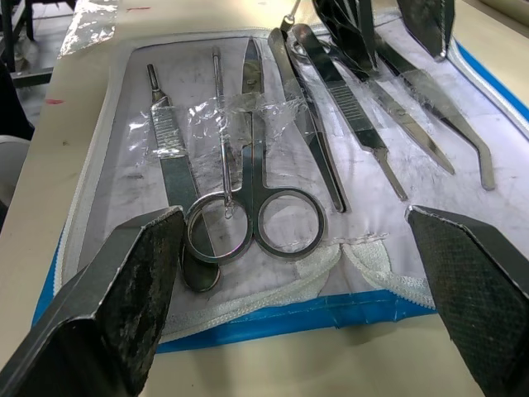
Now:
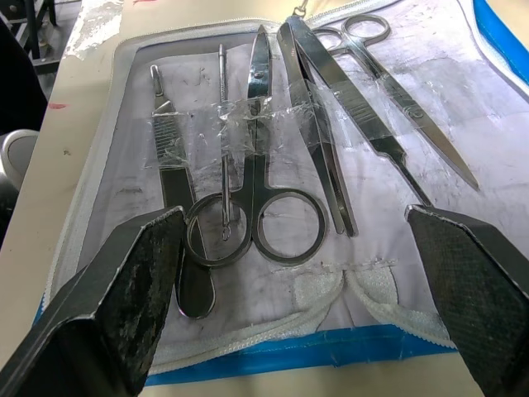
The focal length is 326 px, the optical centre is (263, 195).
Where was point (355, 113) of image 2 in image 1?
[345, 109]
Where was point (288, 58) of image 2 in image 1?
[279, 59]
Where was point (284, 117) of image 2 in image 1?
[279, 110]
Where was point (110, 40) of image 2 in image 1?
[106, 42]
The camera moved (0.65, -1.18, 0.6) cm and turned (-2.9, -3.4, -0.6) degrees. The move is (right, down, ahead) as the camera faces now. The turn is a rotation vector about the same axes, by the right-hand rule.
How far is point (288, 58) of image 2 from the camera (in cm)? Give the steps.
In image 1: (279, 59)
Lens distortion: small
With the camera's turn undone = (279, 59) rotated by (2.9, 3.4, 0.6) degrees = (301, 39)
Shift in y = 39 − 58 = -19 px
Pixels from centre = 39 − 195 = -156 px
Depth = (focal length × move down − pixels from centre × move ahead) ÷ shift = (326 × (-1.18) − (-156) × 0.6) ÷ (-19) = (-384.68 − (-93.6)) ÷ (-19) = -291.08 ÷ (-19) = 15.3 cm
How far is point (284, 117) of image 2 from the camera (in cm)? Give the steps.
In image 1: (279, 110)
Lens distortion: small
With the camera's turn undone = (279, 110) rotated by (2.9, 3.4, 0.6) degrees = (300, 92)
Shift in y = 92 − 117 = -25 px
Pixels from centre = 92 − 195 = -103 px
Depth = (focal length × move down − pixels from centre × move ahead) ÷ shift = (326 × (-1.18) − (-103) × 0.6) ÷ (-25) = (-384.68 − (-61.8)) ÷ (-25) = -322.88 ÷ (-25) = 12.9 cm
